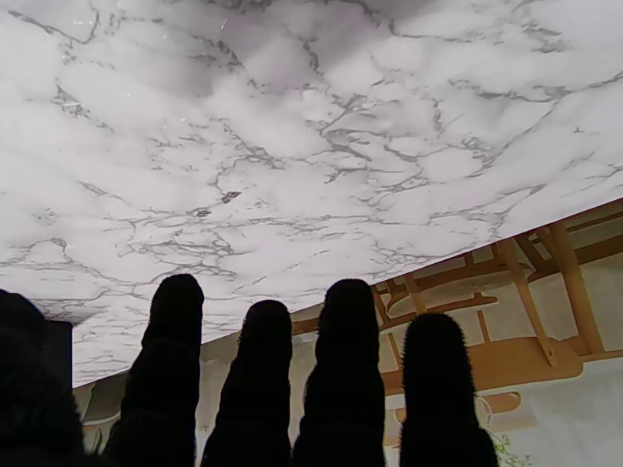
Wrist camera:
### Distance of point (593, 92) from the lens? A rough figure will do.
The depth of point (593, 92) is 25 centimeters.

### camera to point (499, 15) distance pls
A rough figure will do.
Point (499, 15) is at a depth of 19 centimeters.

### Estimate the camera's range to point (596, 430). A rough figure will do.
Seen from the camera, point (596, 430) lies at a depth of 51 centimeters.

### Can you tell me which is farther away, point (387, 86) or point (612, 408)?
Of point (387, 86) and point (612, 408), the one farther from the camera is point (612, 408).

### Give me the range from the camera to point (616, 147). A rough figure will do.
Relative to the camera, point (616, 147) sits at a depth of 32 centimeters.

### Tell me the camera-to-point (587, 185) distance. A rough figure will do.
Point (587, 185) is at a depth of 37 centimeters.

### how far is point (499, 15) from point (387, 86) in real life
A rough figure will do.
As the crow flies, point (387, 86) to point (499, 15) is 5 centimeters.

